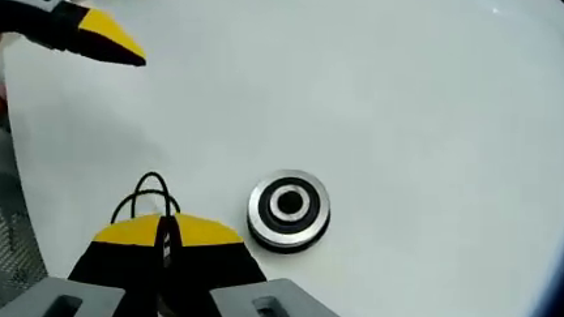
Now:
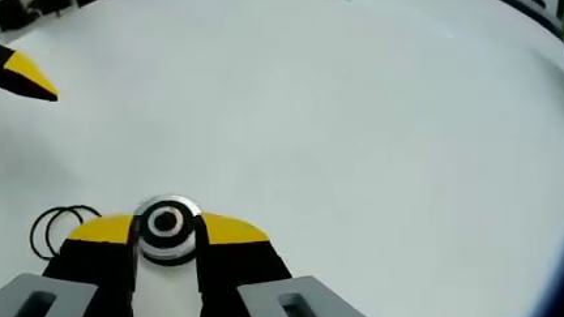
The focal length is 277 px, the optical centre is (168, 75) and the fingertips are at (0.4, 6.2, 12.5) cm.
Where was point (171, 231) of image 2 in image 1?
[297, 214]
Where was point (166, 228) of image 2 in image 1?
[292, 210]
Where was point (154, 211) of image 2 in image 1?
[276, 190]
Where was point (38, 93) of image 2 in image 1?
[121, 56]
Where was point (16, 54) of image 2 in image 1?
[92, 11]
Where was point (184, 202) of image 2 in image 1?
[307, 180]
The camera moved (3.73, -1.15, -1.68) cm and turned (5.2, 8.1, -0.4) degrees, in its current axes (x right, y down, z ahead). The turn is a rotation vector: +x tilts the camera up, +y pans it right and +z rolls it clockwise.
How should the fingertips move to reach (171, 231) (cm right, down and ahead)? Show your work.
In image 1: (297, 214)
Lens distortion: too large to triangulate
Depth by eye ≈ 13.1 cm
Right of the camera ≈ 0.2 cm
Down from the camera ≈ 8.3 cm
Offset = (right, down, depth) − fingertips = (0.2, 8.3, 13.1) − (0.4, 6.2, 12.5) = (-0.2, 2.1, 0.6) cm
Between the fingers? no
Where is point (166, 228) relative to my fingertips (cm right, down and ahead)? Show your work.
In image 1: (292, 210)
Lens distortion: too large to triangulate
Depth by eye ≈ 13.4 cm
Right of the camera ≈ -0.1 cm
Down from the camera ≈ 8.3 cm
Offset = (right, down, depth) − fingertips = (-0.1, 8.3, 13.4) − (0.4, 6.2, 12.5) = (-0.5, 2.1, 0.9) cm
Between the fingers? no
